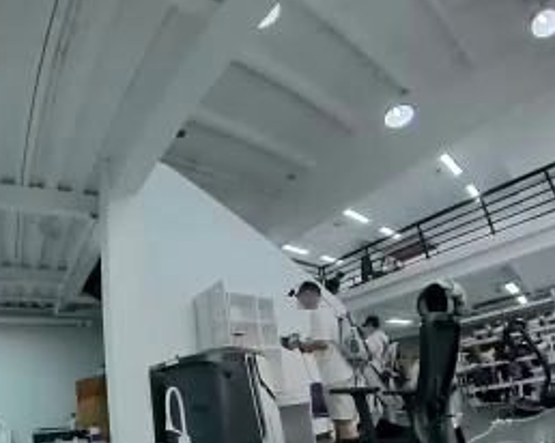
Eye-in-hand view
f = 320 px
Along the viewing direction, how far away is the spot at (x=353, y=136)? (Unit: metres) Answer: 7.954 metres
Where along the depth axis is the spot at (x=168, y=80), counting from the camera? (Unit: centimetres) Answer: 172.6 centimetres
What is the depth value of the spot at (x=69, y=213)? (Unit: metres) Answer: 2.501 metres
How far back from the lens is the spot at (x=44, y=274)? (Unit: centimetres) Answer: 350.1 centimetres
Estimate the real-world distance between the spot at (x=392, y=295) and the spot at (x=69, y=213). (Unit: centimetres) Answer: 614.3 centimetres
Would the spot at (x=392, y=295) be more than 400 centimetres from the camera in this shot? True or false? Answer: true
